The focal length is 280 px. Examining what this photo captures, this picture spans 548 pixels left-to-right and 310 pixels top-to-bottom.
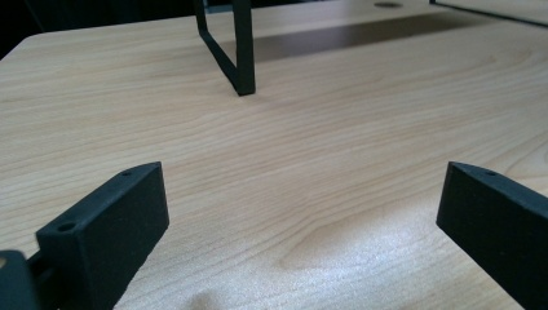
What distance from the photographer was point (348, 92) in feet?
0.939

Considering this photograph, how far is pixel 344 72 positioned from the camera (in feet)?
1.053

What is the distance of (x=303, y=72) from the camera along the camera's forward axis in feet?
1.063

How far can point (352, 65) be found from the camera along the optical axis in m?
0.337

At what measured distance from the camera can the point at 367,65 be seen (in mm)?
336
